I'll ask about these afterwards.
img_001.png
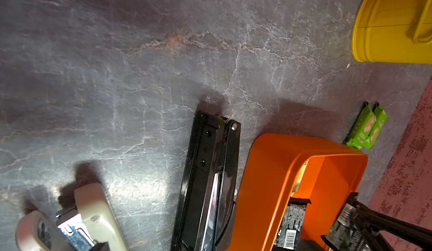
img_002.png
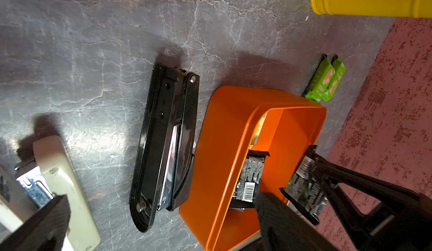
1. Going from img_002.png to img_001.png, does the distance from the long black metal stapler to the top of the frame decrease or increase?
Increase.
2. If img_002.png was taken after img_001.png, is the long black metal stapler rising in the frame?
Yes.
